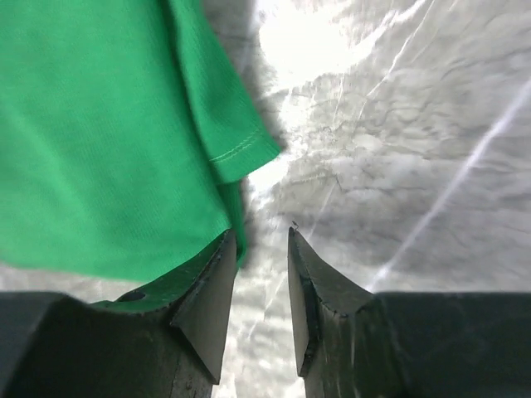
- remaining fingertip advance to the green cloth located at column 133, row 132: 34 millimetres.
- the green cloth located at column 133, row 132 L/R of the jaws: Left.
